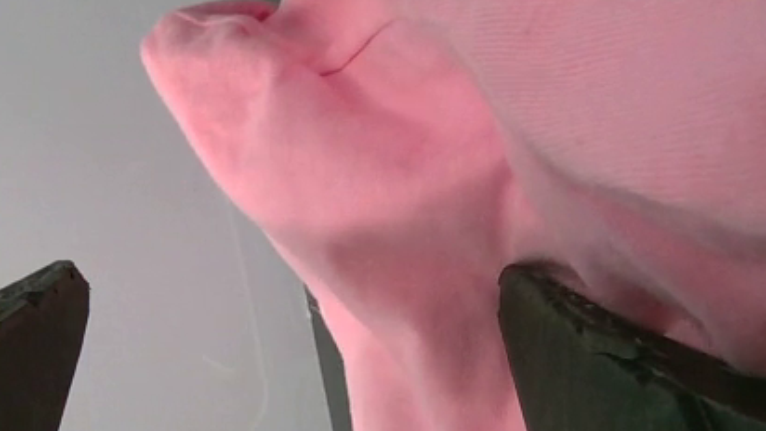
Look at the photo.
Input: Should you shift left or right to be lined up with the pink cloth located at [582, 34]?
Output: Right
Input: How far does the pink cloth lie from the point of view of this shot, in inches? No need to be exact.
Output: 4 inches
